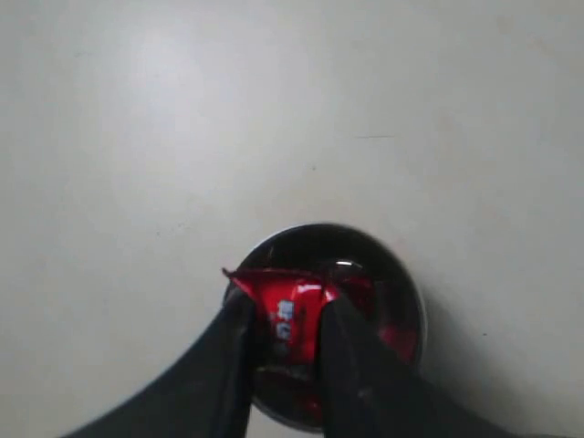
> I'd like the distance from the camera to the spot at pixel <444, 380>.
8.1 in
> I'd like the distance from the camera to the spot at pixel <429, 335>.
8.3 in
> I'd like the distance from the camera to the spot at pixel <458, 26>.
9.3 in
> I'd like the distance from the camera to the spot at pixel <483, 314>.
8.1 in
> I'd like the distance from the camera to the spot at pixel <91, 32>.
11.1 in
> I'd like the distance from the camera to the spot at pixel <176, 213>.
9.7 in
